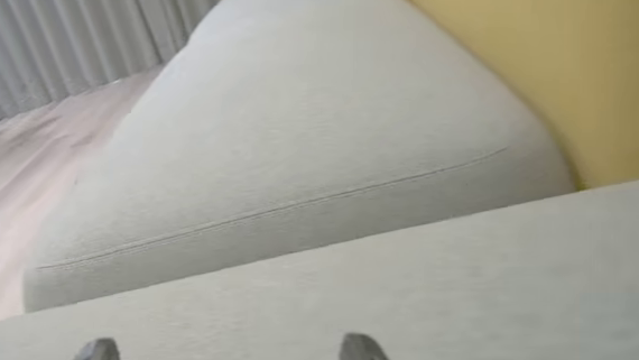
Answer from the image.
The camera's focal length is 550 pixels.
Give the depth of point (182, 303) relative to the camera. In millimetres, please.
Somewhere near 322 mm.
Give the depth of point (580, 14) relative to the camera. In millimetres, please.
Somewhere near 515 mm.
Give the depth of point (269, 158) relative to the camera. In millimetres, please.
Somewhere near 562 mm.
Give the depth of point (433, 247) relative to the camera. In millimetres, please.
Somewhere near 314 mm.
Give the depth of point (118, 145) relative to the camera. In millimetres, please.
Somewhere near 752 mm.
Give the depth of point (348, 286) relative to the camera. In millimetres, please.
Somewhere near 293 mm.
